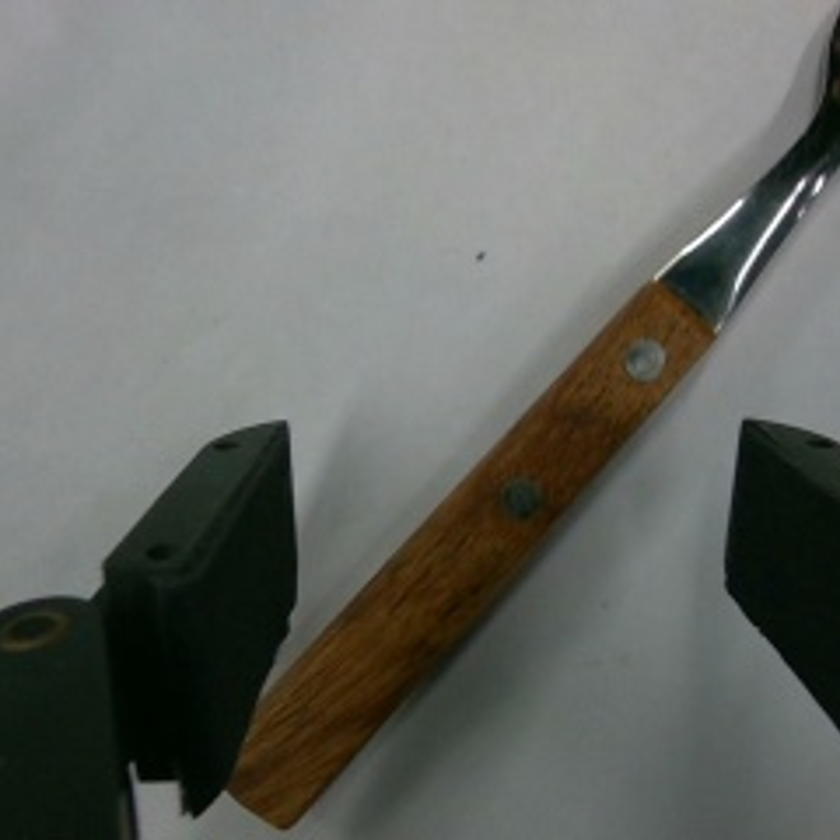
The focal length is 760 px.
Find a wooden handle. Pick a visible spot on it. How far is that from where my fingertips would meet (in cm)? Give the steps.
Where the fingertips would meet: at (515, 471), depth ≈ 11.4 cm
Wooden handle: at (449, 572), depth ≈ 11.2 cm
Ahead = object depth − fingertip depth = 11.2 − 11.4 = -0.2 cm
Right of the fingertips ≈ -1.0 cm
Down from the fingertips ≈ 1.5 cm
Total distance = √(ahead² + right² + down²) = √((-0.2)² + (-1.0)² + 1.5²) = 1.8 cm
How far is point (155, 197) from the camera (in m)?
0.12
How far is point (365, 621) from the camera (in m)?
0.11
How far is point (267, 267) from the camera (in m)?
0.12
